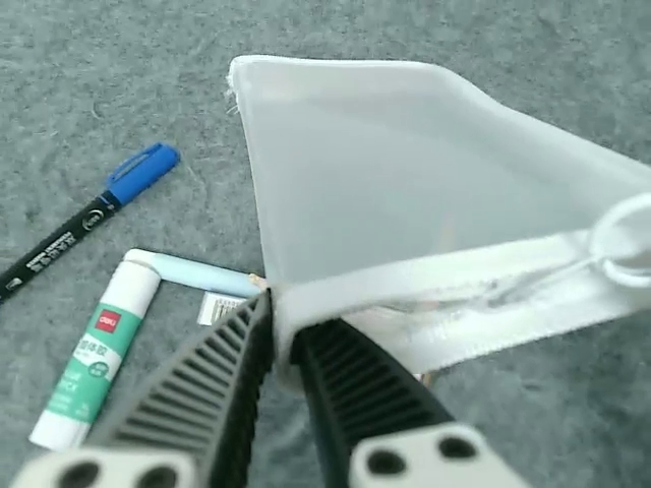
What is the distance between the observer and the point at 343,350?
4.16 inches

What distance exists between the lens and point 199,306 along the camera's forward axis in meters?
0.235

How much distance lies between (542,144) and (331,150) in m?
0.133

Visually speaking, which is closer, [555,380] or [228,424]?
[228,424]

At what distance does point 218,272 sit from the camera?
0.237 metres

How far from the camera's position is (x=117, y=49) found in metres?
0.301

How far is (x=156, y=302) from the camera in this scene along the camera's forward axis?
236 mm

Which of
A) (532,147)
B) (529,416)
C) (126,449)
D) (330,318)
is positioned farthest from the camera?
(532,147)

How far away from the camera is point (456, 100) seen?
11.60 inches

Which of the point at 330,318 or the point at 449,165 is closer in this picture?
the point at 330,318

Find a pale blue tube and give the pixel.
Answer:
(197, 272)

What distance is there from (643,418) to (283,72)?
0.882ft

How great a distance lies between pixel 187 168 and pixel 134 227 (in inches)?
1.80

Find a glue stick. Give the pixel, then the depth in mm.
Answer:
(94, 356), 216 mm

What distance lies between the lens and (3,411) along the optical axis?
0.704 feet

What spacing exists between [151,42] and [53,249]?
0.153 meters

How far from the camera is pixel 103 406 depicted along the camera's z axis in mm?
215

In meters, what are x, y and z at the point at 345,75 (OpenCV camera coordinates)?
(0.014, -0.111, 0.296)

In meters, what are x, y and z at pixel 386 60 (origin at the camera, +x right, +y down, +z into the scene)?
(0.041, -0.124, 0.303)
